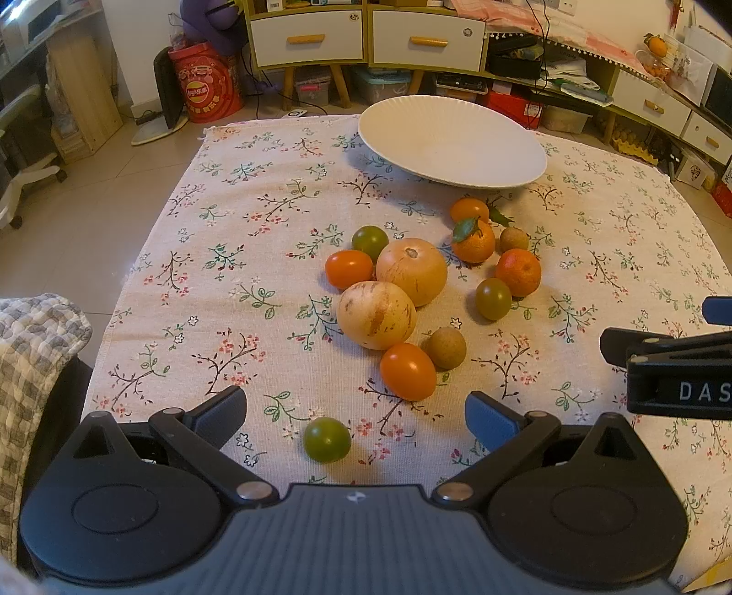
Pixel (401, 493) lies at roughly 0.06 m from the camera.
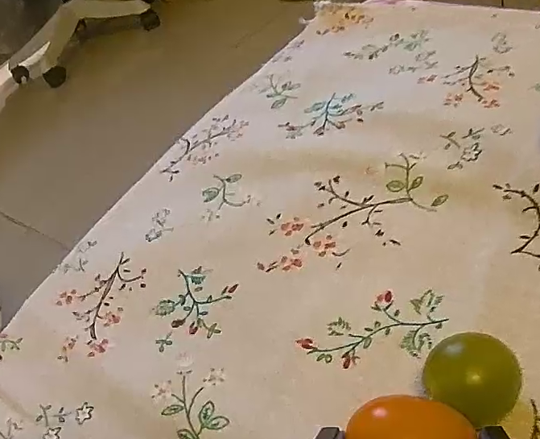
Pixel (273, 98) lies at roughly 0.35 m from the camera.
